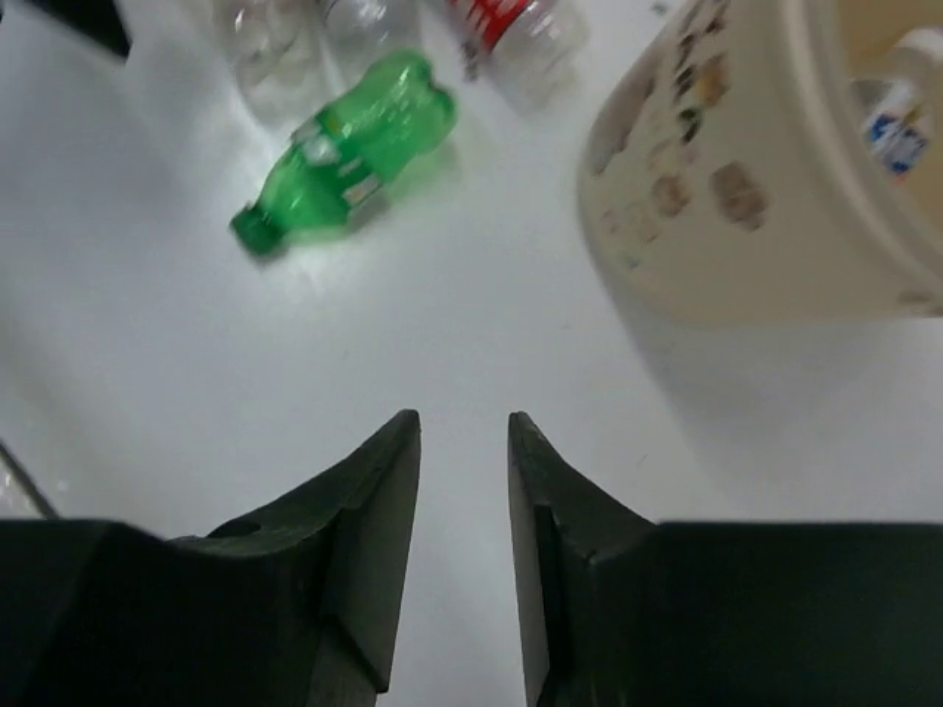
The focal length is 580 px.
Should a helper move the beige bin at (738, 199) left or right, as seen here, to put it in line with the gripper?
=> Left
Seen from the wrist camera, is moving the green plastic bottle toward the beige bin at (738, 199) a move to the right or to the left?
=> Right
